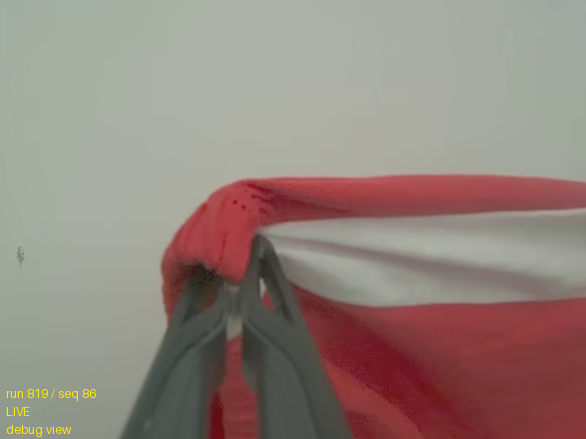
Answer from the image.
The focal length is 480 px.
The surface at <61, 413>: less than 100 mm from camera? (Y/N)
N
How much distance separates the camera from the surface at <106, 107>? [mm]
287 mm
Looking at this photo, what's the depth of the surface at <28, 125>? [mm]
252 mm
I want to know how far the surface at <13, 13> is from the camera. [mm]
249 mm
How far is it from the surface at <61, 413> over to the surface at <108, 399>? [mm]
31 mm
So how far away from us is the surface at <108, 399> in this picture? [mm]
298 mm
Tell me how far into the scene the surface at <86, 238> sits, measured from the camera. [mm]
275 mm
